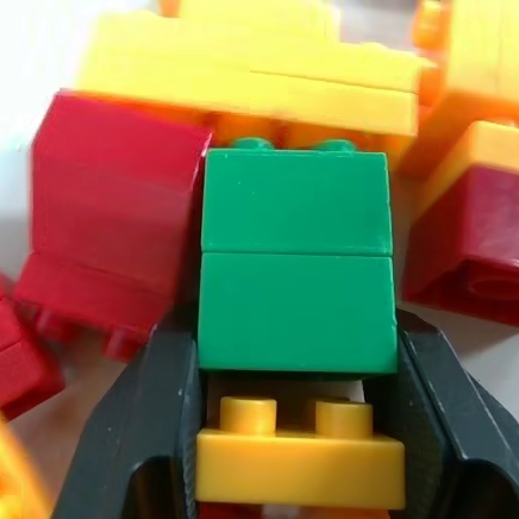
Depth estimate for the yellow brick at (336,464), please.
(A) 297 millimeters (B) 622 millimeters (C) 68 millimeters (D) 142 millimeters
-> (C) 68 millimeters
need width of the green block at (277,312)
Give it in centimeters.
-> 1.8 centimeters
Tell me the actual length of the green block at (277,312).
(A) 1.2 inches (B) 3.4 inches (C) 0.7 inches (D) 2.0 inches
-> (A) 1.2 inches
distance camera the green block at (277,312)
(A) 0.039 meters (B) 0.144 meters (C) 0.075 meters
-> (C) 0.075 meters
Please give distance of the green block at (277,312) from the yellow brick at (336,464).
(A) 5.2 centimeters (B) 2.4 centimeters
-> (B) 2.4 centimeters
